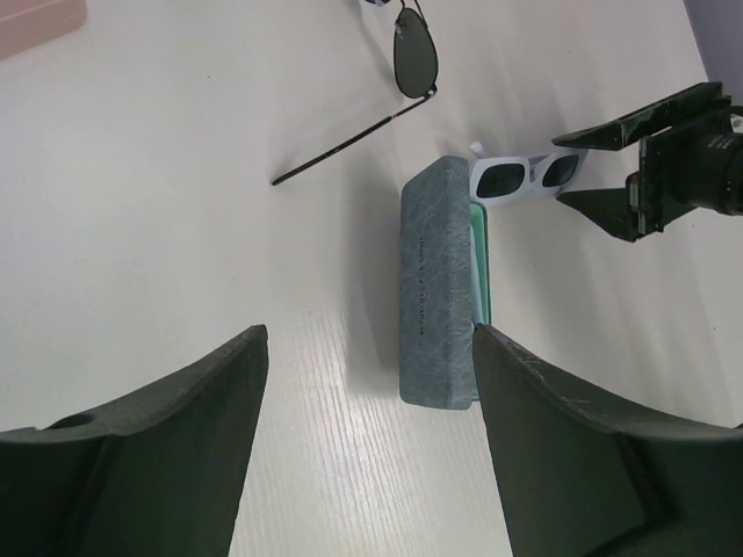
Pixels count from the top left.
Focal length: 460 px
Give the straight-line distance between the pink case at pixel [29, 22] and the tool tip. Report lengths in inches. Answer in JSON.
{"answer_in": 10.6}
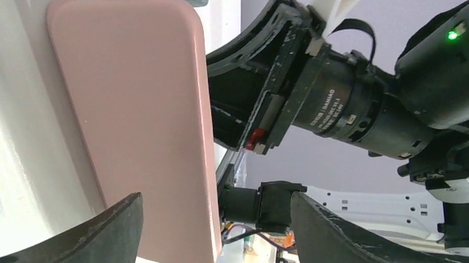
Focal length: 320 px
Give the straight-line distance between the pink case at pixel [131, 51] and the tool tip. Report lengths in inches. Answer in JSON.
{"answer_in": 3.0}
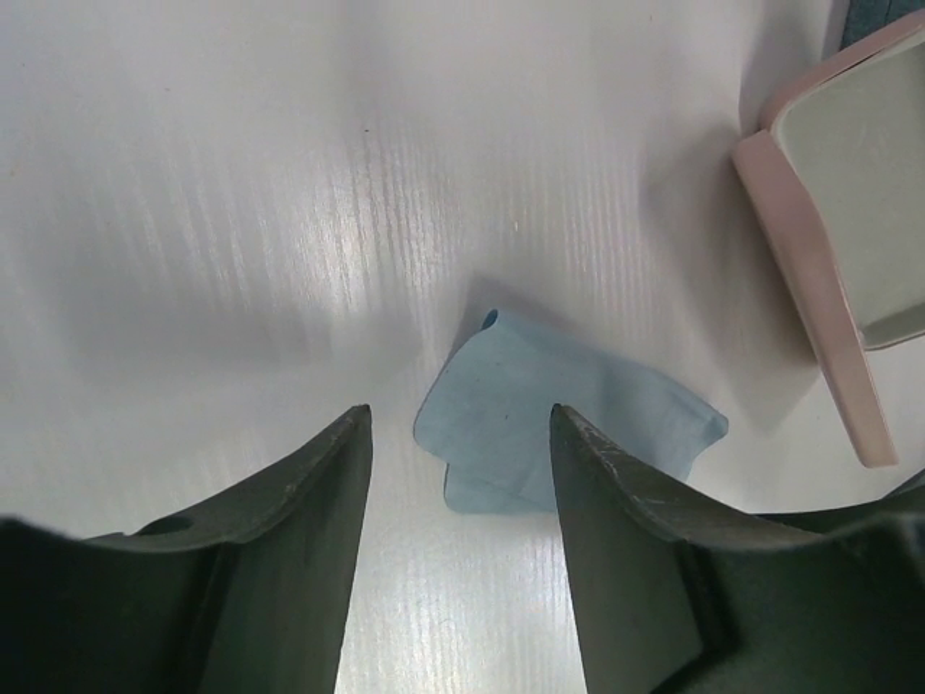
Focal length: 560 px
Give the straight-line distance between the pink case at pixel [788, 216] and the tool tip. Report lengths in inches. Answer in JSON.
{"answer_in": 5.3}
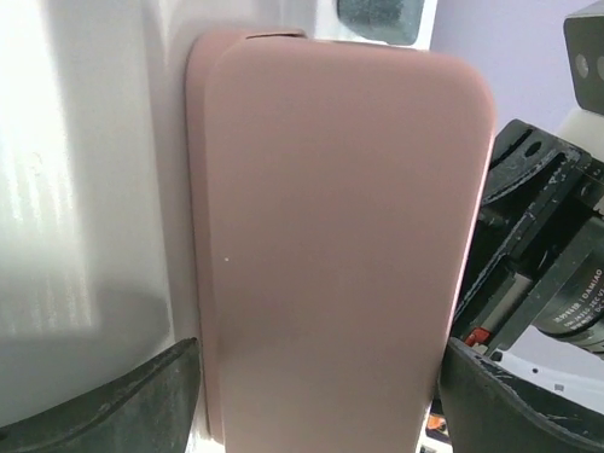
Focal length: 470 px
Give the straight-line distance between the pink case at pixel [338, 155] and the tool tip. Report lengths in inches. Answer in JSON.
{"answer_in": 2.5}
